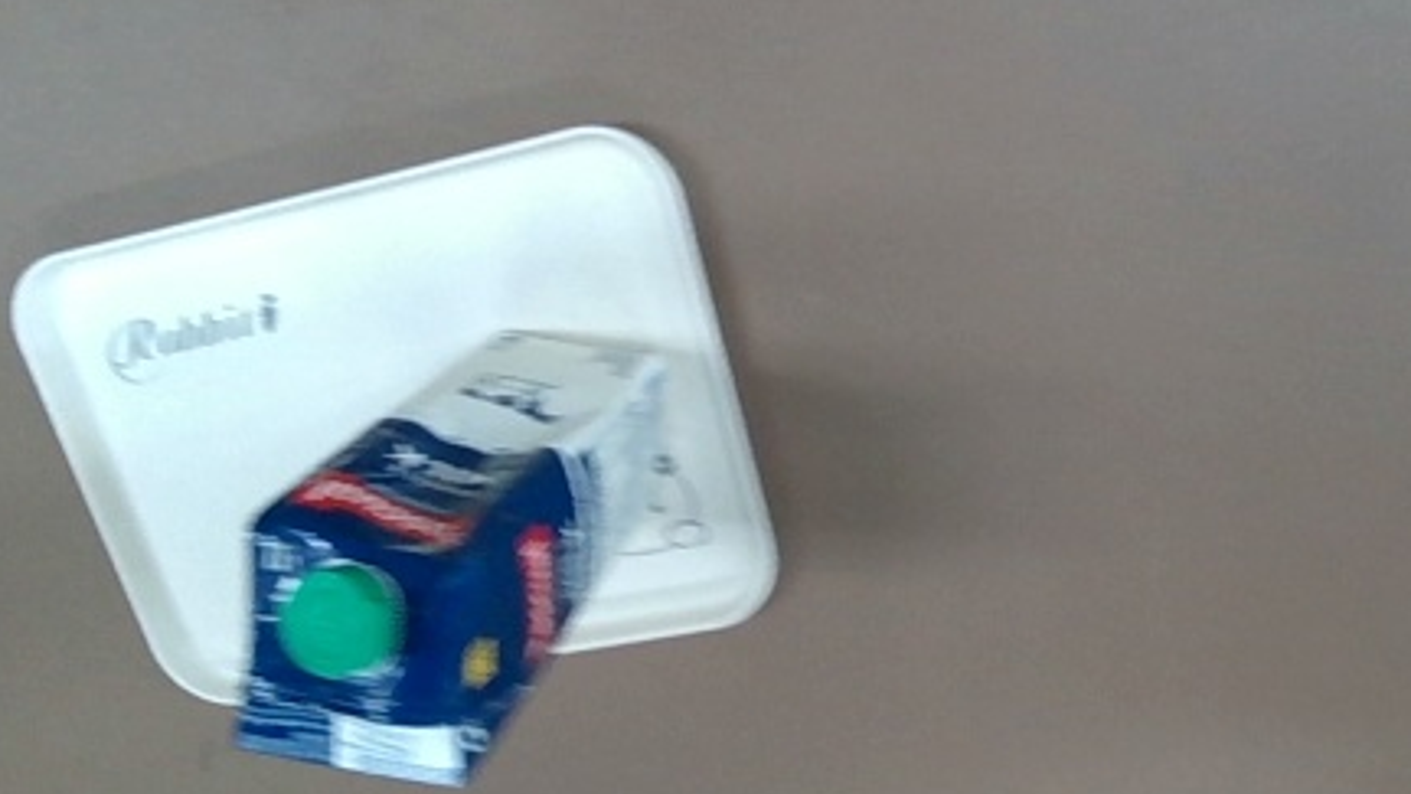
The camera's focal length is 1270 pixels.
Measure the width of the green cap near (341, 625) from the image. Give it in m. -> 0.036
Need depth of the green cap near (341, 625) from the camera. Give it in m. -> 0.346
